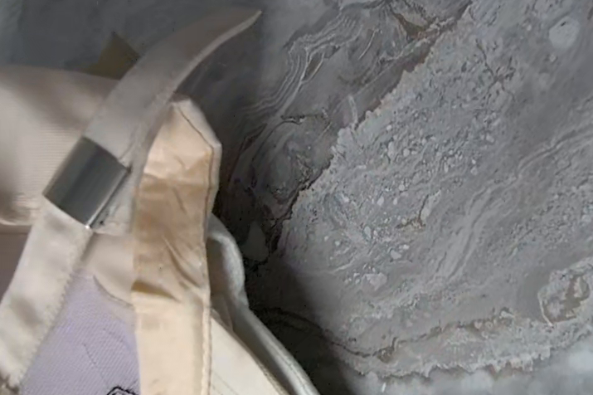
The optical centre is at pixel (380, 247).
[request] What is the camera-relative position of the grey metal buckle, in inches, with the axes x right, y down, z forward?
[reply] -3.5, -0.5, 6.9
